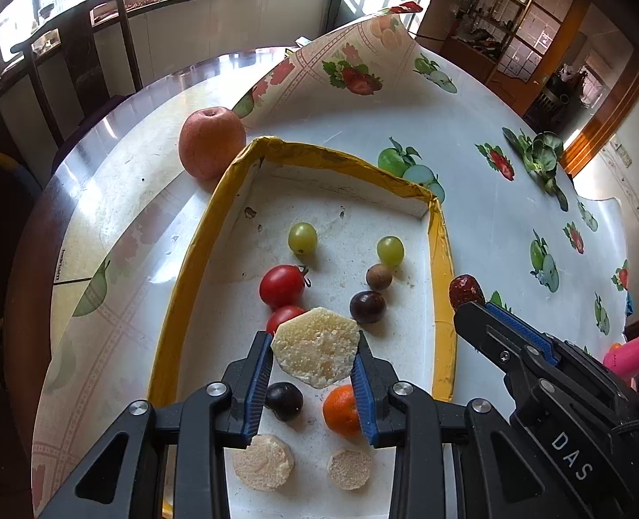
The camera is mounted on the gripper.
(1) Tell me the distance between the camera and the surface at x=201, y=235. Round it. Use a full sentence.
Solution: The depth of the surface at x=201, y=235 is 16 centimetres.
(2) Tell me the distance between the camera and the surface at x=254, y=282. Round it. Use a full sentence.
Solution: The depth of the surface at x=254, y=282 is 20 centimetres.
(3) Tell me the distance between the camera and the surface at x=520, y=374. Round it. Use a full sentence.
Solution: The depth of the surface at x=520, y=374 is 7 centimetres.
(4) Tell me the distance between the camera and the surface at x=317, y=405. Round it. Use a full sentence.
Solution: The depth of the surface at x=317, y=405 is 17 centimetres.
(5) Tell me the distance between the camera and the surface at x=478, y=77. Round it. Use a full sentence.
Solution: The depth of the surface at x=478, y=77 is 138 centimetres.
(6) Tell me the distance between the camera and the surface at x=439, y=123. Round it. Use a full sentence.
Solution: The depth of the surface at x=439, y=123 is 32 centimetres.
(7) Is the surface at x=184, y=171 out past 47 centimetres from the camera?
Solution: no
